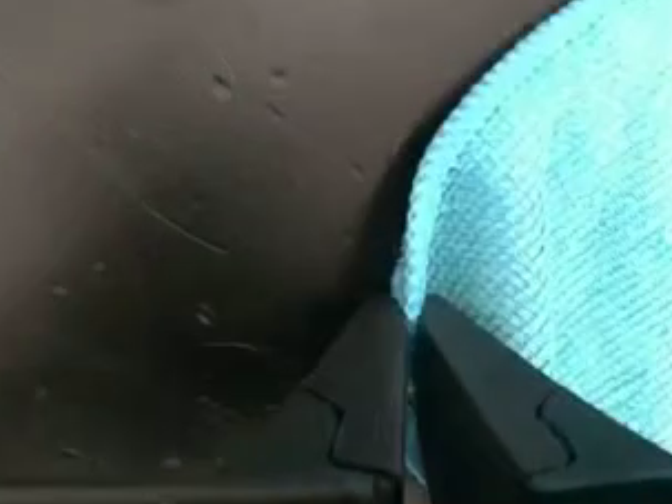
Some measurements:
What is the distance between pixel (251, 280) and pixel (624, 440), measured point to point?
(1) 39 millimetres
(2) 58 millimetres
(2) 58 millimetres
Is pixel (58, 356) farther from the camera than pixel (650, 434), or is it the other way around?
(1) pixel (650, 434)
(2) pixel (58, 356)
(1) pixel (650, 434)
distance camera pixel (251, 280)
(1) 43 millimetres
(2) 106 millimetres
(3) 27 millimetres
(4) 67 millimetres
(2) 106 millimetres
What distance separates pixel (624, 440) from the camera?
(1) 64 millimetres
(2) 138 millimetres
(1) 64 millimetres
